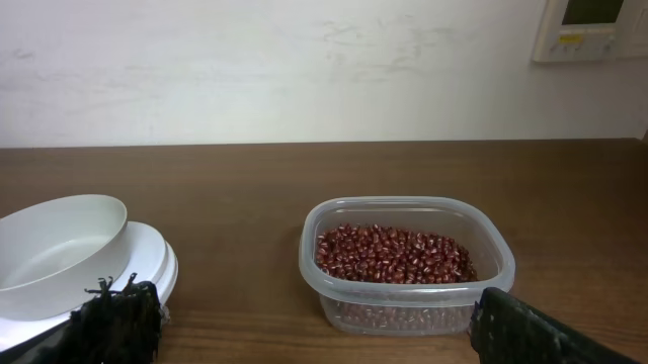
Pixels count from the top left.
Projected onto the approach axis, the distance from the fingertips to the round white bowl at pixel x=64, y=249 comes to 18.1 cm.
In the photo, the round white bowl at pixel x=64, y=249 is found to the left of the gripper.
